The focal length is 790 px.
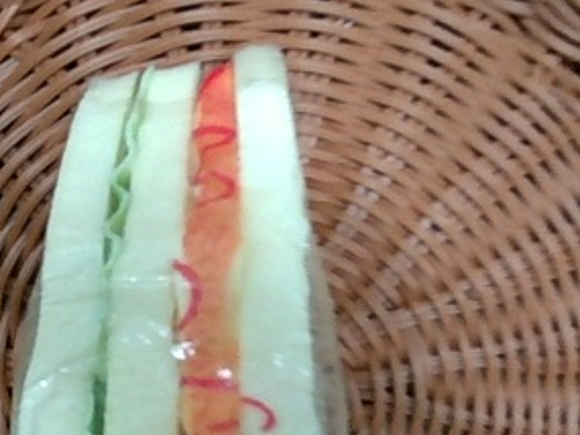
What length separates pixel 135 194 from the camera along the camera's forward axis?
0.150 metres

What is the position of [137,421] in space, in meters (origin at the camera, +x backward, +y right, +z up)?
(-0.121, -0.024, -0.032)

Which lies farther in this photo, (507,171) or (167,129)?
(507,171)

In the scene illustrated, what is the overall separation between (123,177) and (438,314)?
3.65 inches

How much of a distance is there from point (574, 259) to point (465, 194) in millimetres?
32

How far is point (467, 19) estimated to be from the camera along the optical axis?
0.655 ft

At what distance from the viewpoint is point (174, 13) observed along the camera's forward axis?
0.196 m

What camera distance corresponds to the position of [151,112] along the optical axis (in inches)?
6.49

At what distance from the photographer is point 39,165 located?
19.7 centimetres

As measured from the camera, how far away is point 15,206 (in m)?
0.200

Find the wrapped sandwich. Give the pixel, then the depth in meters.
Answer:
[180, 383], 0.125 meters

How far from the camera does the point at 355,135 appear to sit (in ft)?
0.654

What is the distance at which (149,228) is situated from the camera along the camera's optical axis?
0.144 metres

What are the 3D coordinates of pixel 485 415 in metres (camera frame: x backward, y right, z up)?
(-0.209, 0.050, -0.052)

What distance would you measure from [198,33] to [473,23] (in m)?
0.067

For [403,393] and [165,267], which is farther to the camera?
[403,393]

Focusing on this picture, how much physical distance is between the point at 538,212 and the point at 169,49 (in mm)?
99
